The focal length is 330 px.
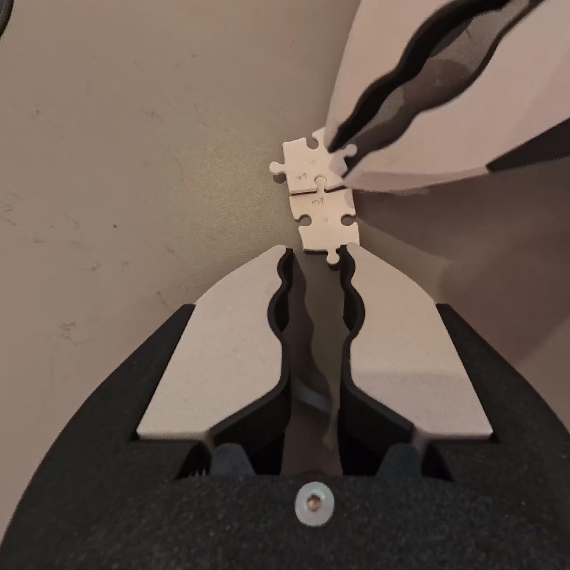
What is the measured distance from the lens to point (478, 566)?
0.042 metres

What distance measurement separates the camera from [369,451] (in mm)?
141

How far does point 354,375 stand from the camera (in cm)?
7.3

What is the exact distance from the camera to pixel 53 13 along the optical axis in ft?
0.524

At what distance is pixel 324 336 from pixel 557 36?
0.120 meters

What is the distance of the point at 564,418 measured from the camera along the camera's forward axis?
136mm

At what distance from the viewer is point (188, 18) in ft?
0.511

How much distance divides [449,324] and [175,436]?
0.068 m

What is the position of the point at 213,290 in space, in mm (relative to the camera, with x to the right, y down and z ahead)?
(-20, 1, 102)

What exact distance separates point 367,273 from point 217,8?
0.484ft

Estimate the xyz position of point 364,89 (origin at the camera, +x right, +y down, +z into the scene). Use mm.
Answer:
(27, -64, 104)

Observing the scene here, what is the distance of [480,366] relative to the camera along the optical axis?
7.2cm

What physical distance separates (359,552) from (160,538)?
0.089 feet

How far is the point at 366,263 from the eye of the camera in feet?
0.360

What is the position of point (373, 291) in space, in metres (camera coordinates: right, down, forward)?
(0.027, 0.002, 0.097)

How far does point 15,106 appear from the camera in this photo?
0.159m
